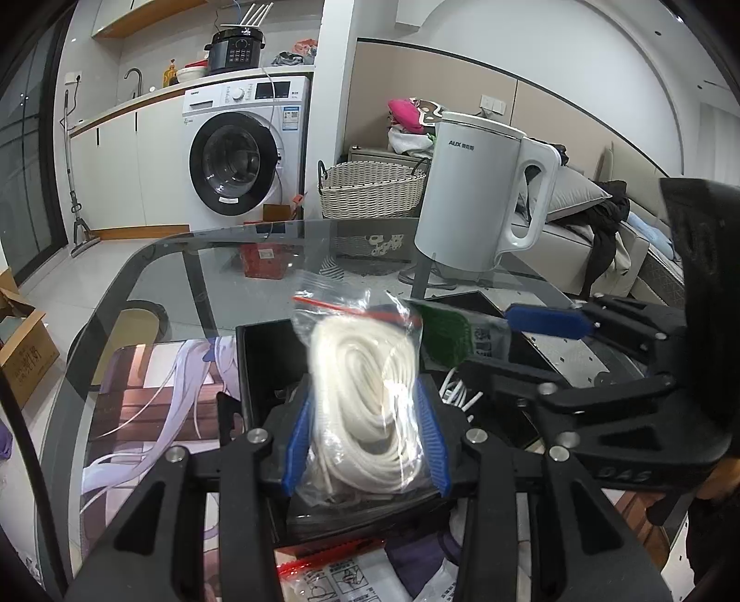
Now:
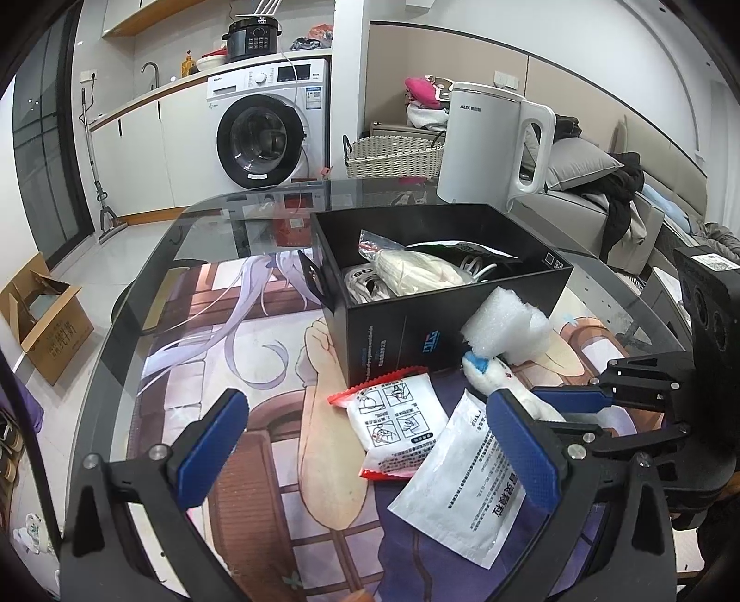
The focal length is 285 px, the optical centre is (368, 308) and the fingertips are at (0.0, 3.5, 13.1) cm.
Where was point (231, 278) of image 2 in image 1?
[164, 372]
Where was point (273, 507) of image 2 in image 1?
out of view
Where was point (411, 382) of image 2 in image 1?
[365, 563]
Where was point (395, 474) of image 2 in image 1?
out of view
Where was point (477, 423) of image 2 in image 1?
[447, 594]
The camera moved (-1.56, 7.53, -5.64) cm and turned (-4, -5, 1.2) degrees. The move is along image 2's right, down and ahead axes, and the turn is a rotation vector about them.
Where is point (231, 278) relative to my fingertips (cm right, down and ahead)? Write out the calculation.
Match in image 1: (164, 372)
Lens distortion: too large to triangulate
Estimated depth ~ 26.9 cm
Right of the camera ~ -14.2 cm
Down from the camera ~ -3.1 cm
Offset = (right, down, depth) - fingertips = (-14.2, -3.1, 26.9) - (0.0, 3.5, 13.1) = (-14.2, -6.6, 13.8) cm
Between the fingers? no
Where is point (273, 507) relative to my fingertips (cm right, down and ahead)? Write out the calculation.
Match in image 1: out of view, so can't triangulate
Estimated depth ~ 11.8 cm
Right of the camera ~ -5.1 cm
Down from the camera ~ 10.6 cm
Offset = (right, down, depth) - fingertips = (-5.1, 10.6, 11.8) - (0.0, 3.5, 13.1) = (-5.1, 7.1, -1.3) cm
Between the fingers? no
